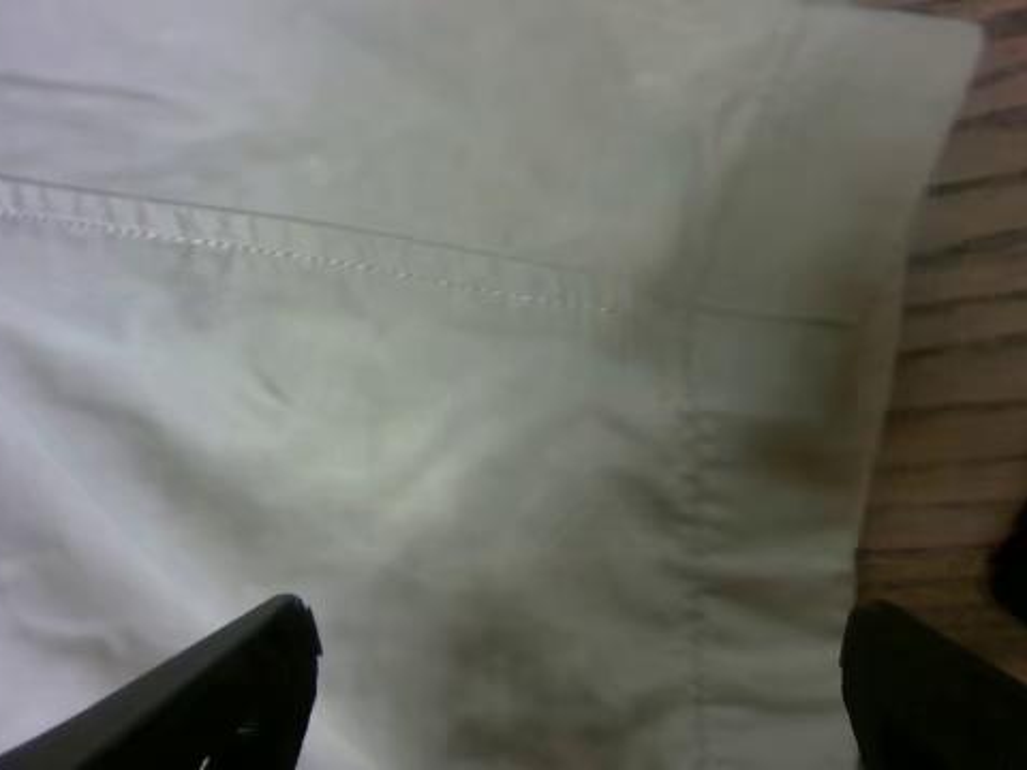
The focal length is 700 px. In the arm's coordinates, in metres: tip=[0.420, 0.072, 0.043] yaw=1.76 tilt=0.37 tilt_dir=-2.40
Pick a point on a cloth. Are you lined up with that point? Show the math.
Cloth: at (401, 281)
Where the gripper would land: (627, 523)
Offset right in the image ≈ -0.050 m
Offset up in the image ≈ 0.050 m
Image right, in the arm's axes = (cos(yaw), sin(yaw)) = (cos(1.76), sin(1.76)) = (-0.188, 0.982)
Image up, in the arm's axes = (-sin(yaw), cos(yaw)) = (-0.982, -0.188)
Move = offset right × image right + offset up × image up = -0.050 × (-0.188, 0.982) + 0.050 × (-0.982, -0.188) = (-0.040, -0.059) m
New position = tip + move = (0.420, 0.072) + (-0.040, -0.059) = (0.380, 0.013) m
Length of the move = √((-0.040)² + (-0.059)²) = 0.071 m
Lined up (within 0.02 m)? 0.071 ≥ 0.02, so no
